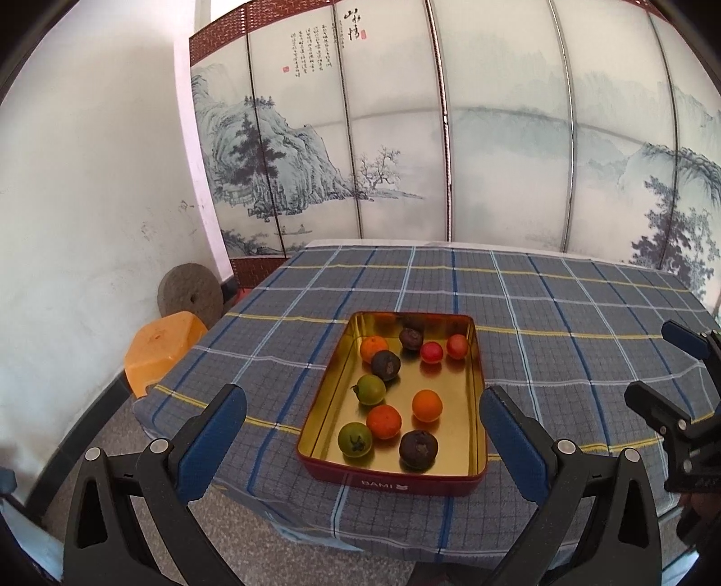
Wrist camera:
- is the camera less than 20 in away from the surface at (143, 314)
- No.
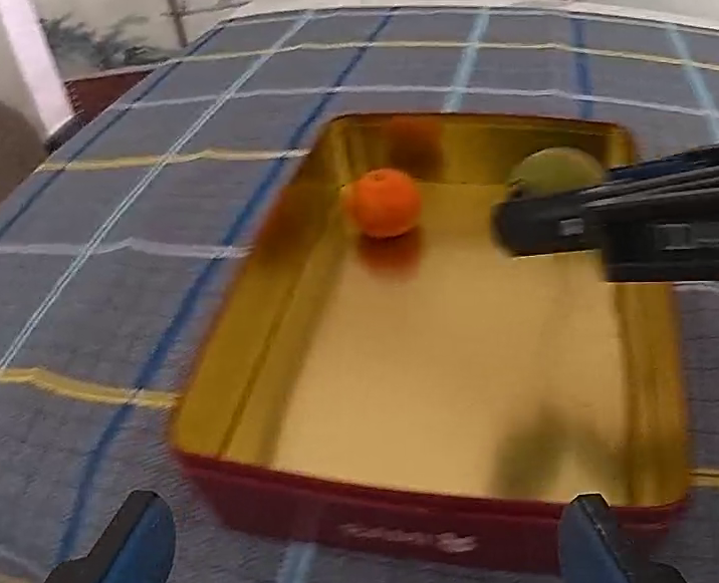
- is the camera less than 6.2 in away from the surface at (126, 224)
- No.
